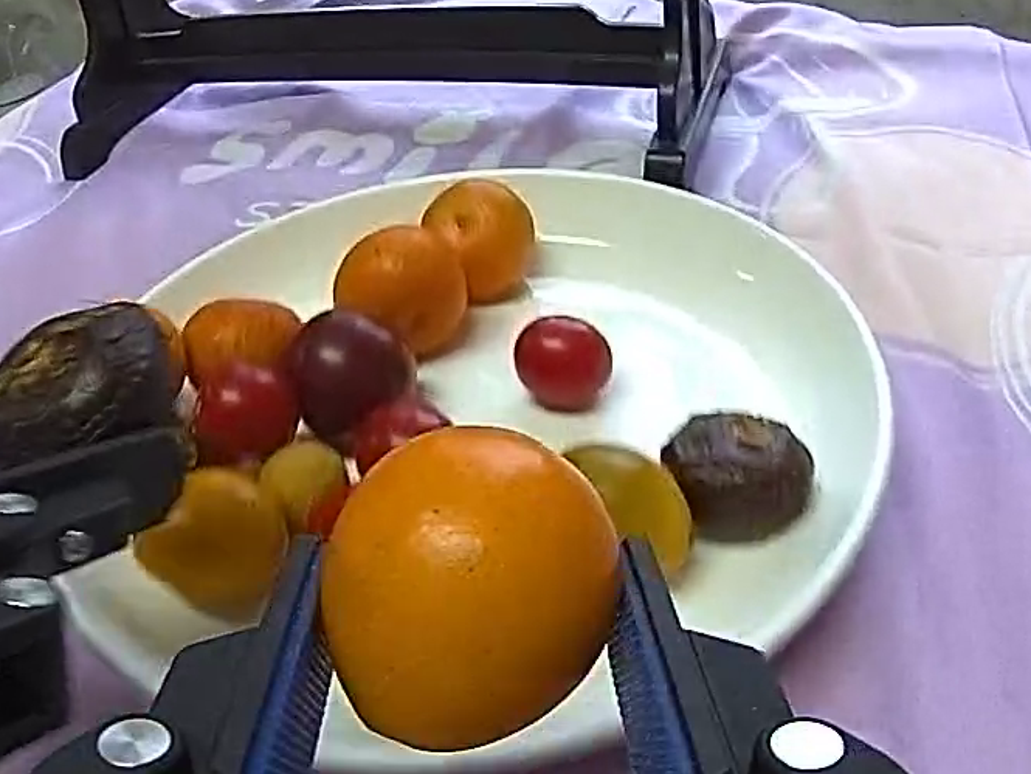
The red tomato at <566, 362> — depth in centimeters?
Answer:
About 29.2 cm.
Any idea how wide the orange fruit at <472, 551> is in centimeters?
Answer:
About 3.4 cm.
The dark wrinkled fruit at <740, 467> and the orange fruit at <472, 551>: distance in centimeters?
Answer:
About 15.6 cm.
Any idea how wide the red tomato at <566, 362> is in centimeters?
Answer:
About 3.0 cm.
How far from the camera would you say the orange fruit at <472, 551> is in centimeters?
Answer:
About 10.2 cm.
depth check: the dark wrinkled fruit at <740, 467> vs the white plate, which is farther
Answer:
The white plate.
